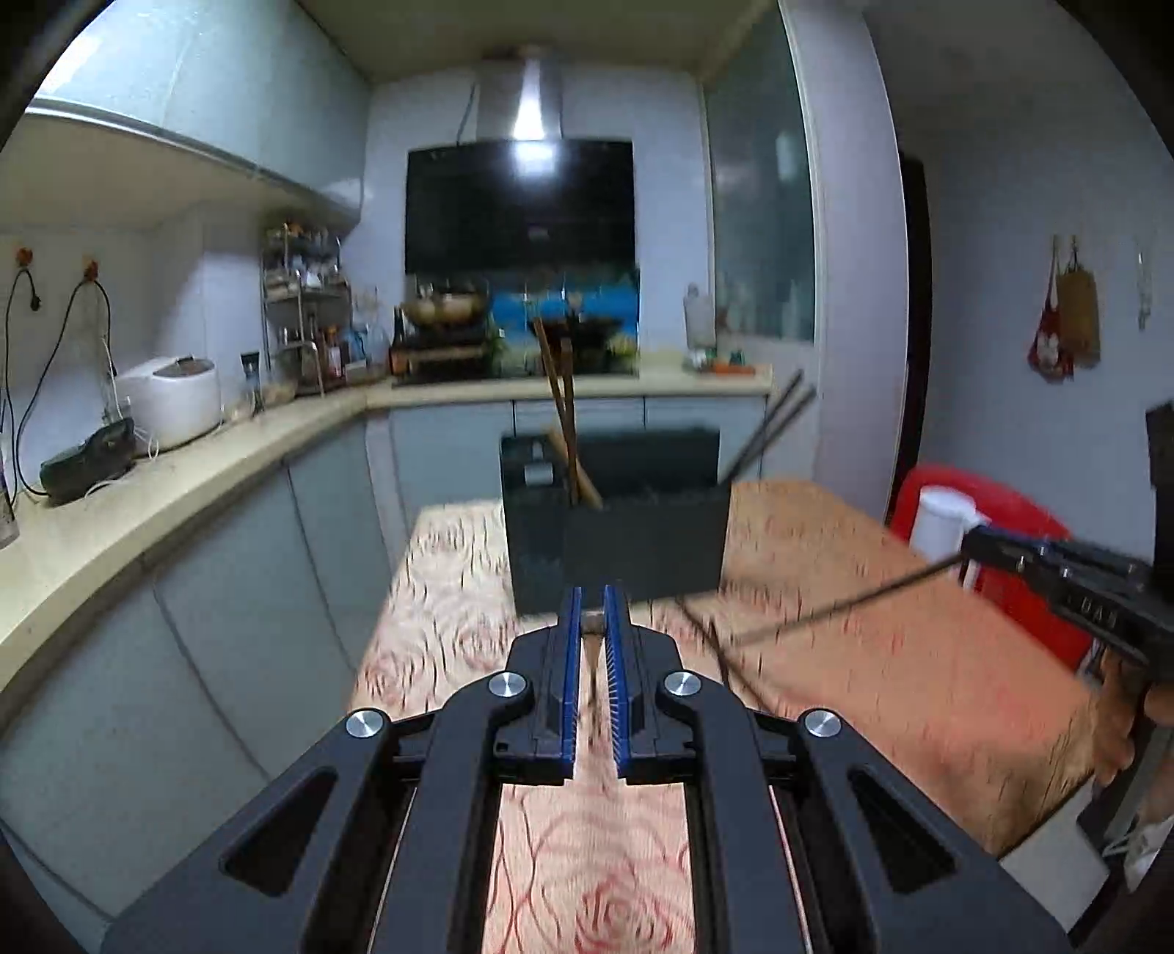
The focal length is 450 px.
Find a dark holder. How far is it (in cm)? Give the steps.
Position in the image: (658, 531)
Edge pixels: (506, 527), (728, 505)
Apparent size = sqrt((728 - 506)**2 + (527 - 505)**2) = 223 px
Real size ~ 20.5 cm
Depth = focal length * real size / apparent size = 450 * 20.5 / 223 = 41.4 cm
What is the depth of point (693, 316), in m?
1.64
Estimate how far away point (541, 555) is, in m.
0.40
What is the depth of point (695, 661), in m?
0.35
